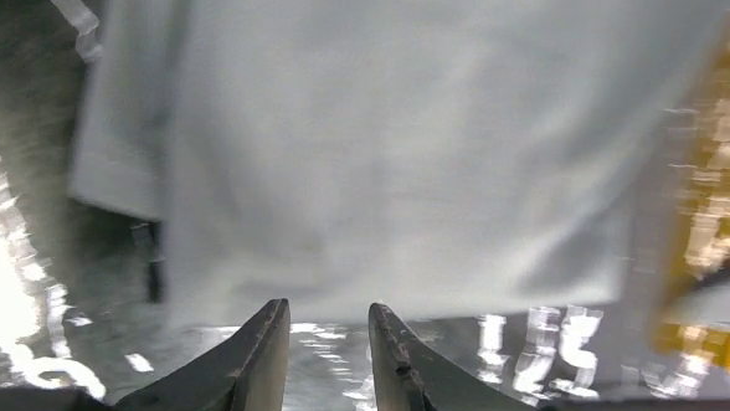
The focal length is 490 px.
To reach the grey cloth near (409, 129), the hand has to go right.
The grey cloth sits 163 millimeters from the camera.
